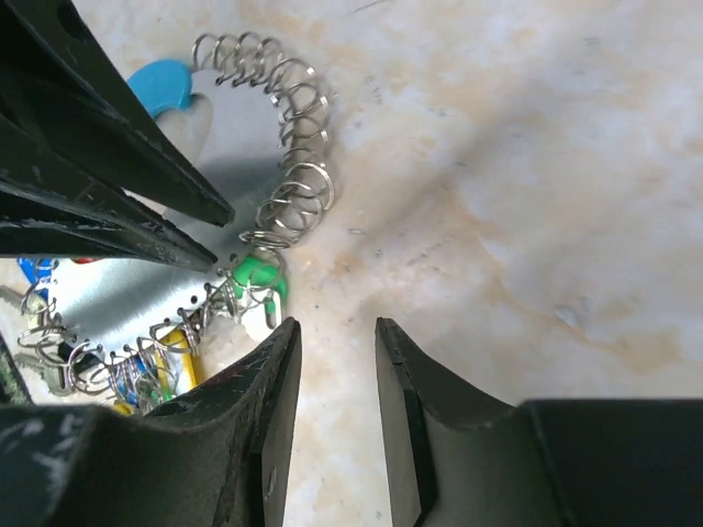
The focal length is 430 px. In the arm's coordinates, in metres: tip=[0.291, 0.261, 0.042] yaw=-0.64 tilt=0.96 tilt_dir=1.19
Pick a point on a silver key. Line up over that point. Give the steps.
Silver key: pixel (52, 373)
Going straight down, the gripper lands at: (368, 318)
Gap right in the picture ≈ -0.192 m
Gap up in the picture ≈ -0.040 m
Picture right, in the arm's axes = (cos(yaw), sin(yaw)) = (cos(-0.64), sin(-0.64)) = (0.802, -0.597)
Picture up, in the arm's axes = (-sin(yaw), cos(yaw)) = (0.597, 0.802)
Move = gap right × picture right + gap up × picture up = -0.192 × (0.802, -0.597) + (-0.040) × (0.597, 0.802) = (-0.178, 0.083) m
Target = tip + move = (0.291, 0.261) + (-0.178, 0.083) = (0.113, 0.344) m
Distance to move = √((-0.178)² + 0.083²) = 0.196 m
Lined up to begin with (within 0.02 m)? 0.196 ≥ 0.02, so no
